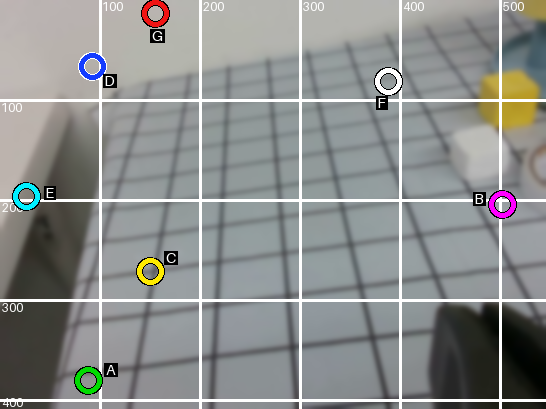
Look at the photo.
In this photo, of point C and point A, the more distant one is point C.
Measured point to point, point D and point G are 0.10 m apart.
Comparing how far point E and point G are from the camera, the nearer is point E.
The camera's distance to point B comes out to 0.38 m.
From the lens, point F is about 0.55 m away.
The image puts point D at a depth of 0.62 m.
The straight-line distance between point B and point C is 0.26 m.
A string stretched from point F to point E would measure 0.38 m.
